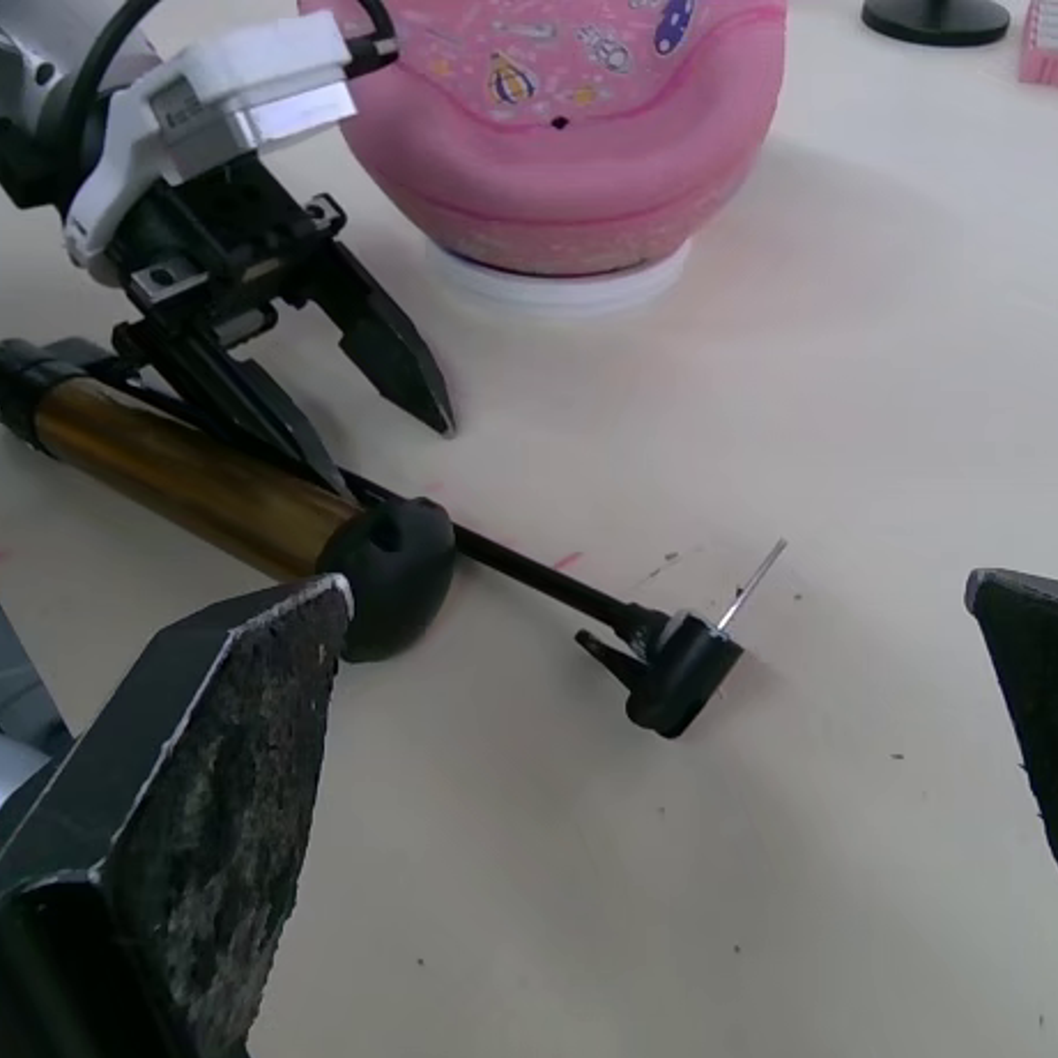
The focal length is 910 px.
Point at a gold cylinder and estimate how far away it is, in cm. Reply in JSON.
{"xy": [263, 516], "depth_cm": 24.2}
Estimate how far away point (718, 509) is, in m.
0.28
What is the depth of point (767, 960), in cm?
18.5
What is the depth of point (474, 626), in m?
0.25
